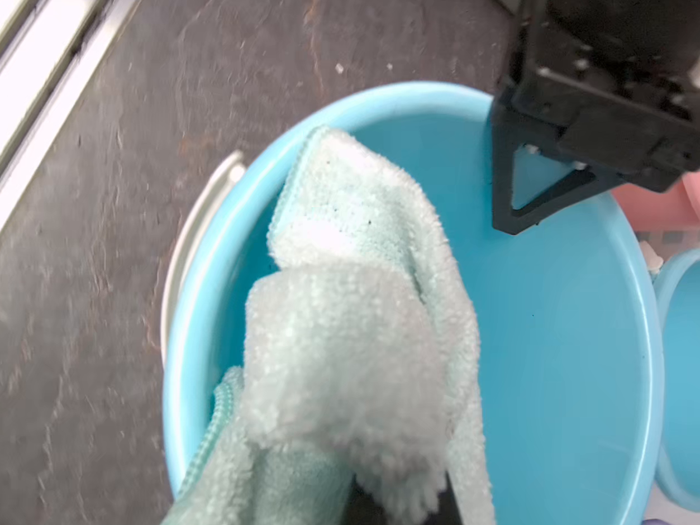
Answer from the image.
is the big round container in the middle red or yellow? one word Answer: blue
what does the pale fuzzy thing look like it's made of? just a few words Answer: soft, fluffy microfiber or terry fabric
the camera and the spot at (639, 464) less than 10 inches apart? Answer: Yep
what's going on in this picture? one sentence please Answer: a pale green fuzzy cloth is in or just above a round light blue container on a dark, worn surface, with a black gripper part reaching in from the top right.
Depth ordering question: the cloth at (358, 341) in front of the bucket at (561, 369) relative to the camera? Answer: Yep
